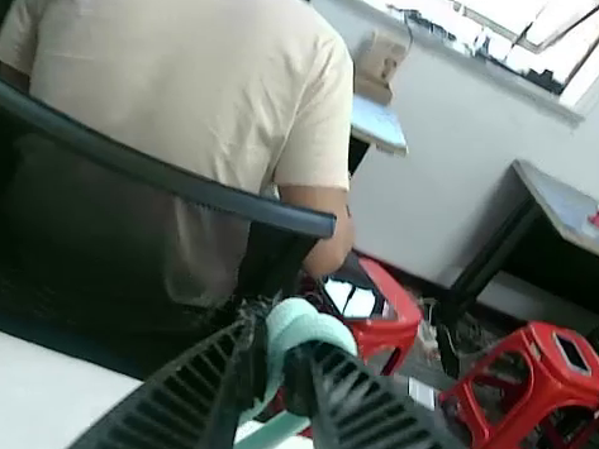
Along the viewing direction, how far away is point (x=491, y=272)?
2.35 meters
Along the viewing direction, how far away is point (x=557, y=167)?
2.30 meters
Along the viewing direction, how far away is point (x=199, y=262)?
0.71 meters
